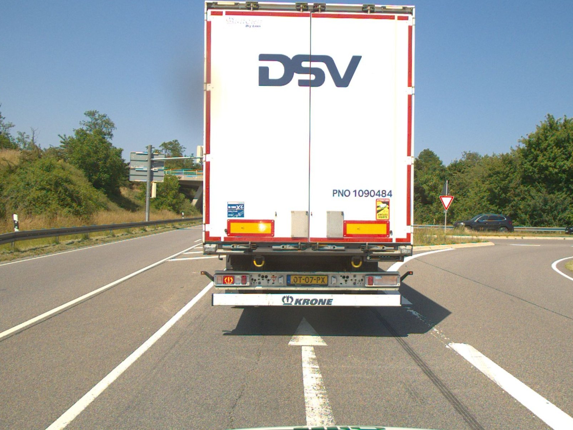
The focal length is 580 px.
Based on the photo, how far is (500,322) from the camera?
27.3 ft

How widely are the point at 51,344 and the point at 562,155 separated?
52225mm

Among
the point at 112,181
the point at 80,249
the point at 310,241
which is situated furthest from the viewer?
the point at 112,181

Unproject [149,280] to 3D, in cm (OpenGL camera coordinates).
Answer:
(-301, -138, -1289)

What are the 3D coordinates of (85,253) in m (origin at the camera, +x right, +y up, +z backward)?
(-7.18, -1.32, -21.03)

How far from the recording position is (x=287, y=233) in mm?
7351

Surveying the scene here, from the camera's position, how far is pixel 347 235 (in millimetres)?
6969

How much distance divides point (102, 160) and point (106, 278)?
217ft

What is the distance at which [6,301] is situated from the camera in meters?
10.1

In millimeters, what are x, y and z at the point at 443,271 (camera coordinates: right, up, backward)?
(4282, -1454, -15592)

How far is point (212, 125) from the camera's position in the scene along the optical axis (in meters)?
6.99

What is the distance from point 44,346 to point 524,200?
51.2 m

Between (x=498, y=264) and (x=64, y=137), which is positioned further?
(x=64, y=137)

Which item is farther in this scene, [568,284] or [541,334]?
[568,284]

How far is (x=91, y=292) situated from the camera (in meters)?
10.9

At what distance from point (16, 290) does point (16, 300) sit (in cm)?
147

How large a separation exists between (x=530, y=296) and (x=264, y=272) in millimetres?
5682

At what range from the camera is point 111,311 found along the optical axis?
29.6 ft

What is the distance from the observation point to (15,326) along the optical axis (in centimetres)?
785

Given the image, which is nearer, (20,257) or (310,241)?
(310,241)

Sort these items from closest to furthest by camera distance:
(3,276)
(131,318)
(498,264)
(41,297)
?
(131,318) < (41,297) < (3,276) < (498,264)

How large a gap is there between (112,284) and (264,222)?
21.2 ft

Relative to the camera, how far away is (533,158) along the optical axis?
174 ft
